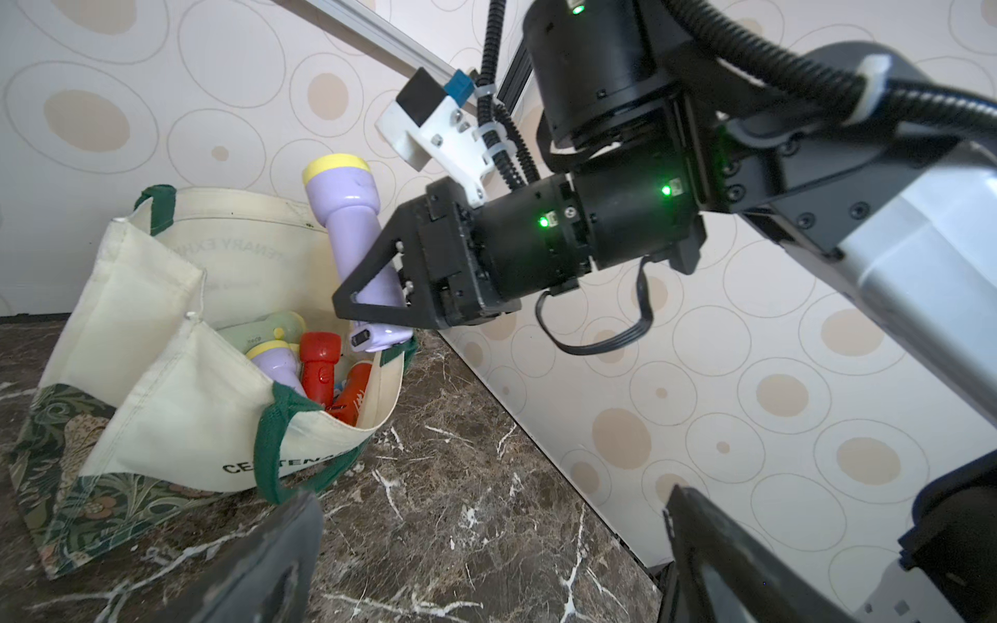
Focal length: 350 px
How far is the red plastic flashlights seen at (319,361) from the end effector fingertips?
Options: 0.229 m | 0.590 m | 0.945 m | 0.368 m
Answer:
0.368 m
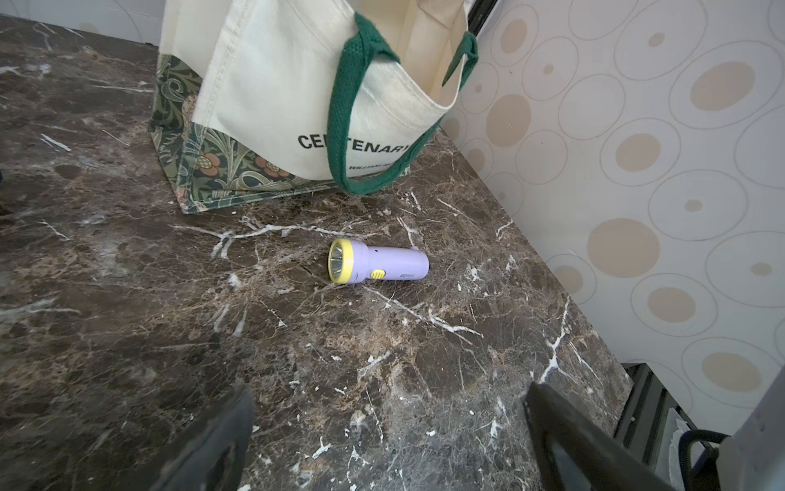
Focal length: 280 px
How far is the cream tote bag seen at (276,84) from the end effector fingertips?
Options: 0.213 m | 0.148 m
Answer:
0.213 m
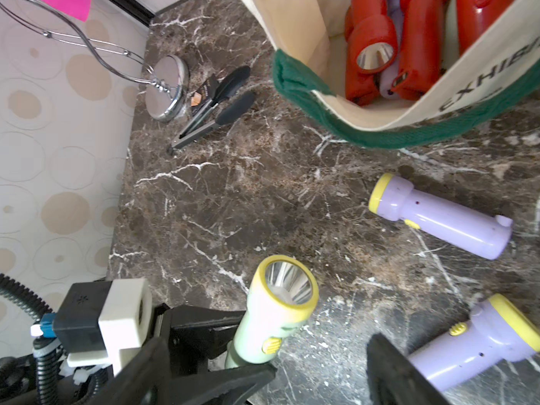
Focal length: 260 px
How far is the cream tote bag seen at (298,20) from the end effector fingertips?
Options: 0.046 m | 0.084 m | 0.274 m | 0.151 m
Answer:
0.274 m
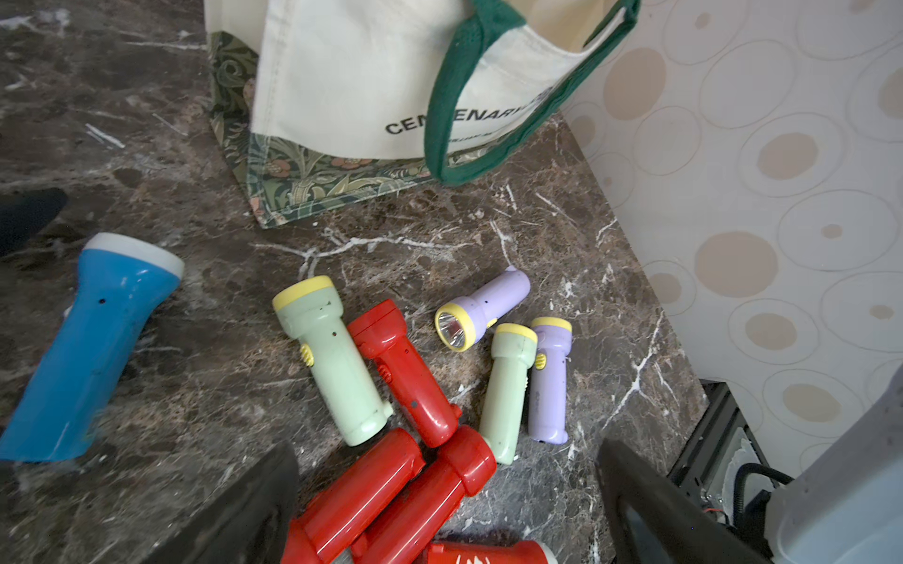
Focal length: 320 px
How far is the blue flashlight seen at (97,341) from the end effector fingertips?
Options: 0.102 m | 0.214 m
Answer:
0.214 m
